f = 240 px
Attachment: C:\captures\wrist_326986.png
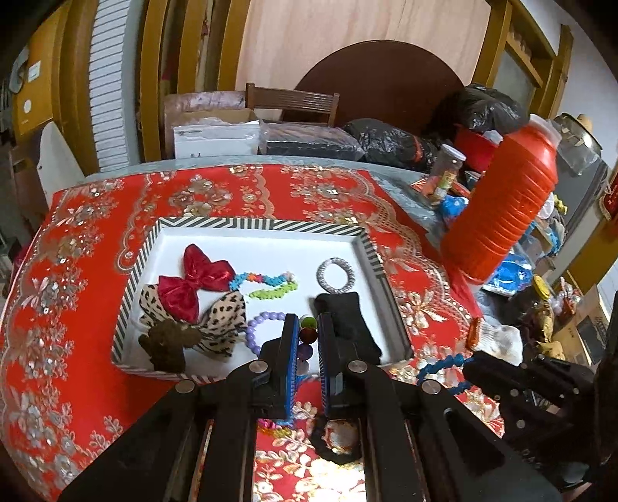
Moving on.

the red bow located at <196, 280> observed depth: 259 mm.
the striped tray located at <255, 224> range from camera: 347 mm.
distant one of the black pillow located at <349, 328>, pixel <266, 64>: Pixel <266, 64>.
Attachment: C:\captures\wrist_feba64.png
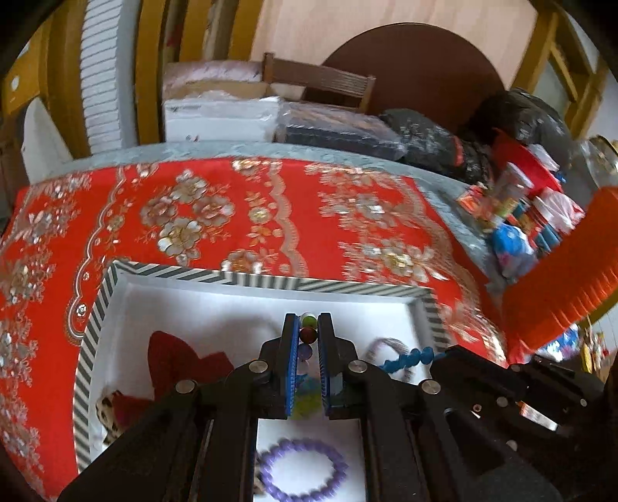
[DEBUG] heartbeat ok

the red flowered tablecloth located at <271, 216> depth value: 302 mm.
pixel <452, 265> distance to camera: 336 mm.
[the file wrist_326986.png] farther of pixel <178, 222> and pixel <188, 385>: Pixel <178, 222>.
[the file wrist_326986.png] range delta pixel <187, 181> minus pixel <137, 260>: 204 mm.
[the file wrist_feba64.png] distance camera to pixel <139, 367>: 151 mm.
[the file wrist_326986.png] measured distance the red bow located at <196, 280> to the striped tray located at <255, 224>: 130 mm.
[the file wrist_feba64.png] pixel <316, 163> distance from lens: 405 mm.
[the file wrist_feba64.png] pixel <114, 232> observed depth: 225 mm.
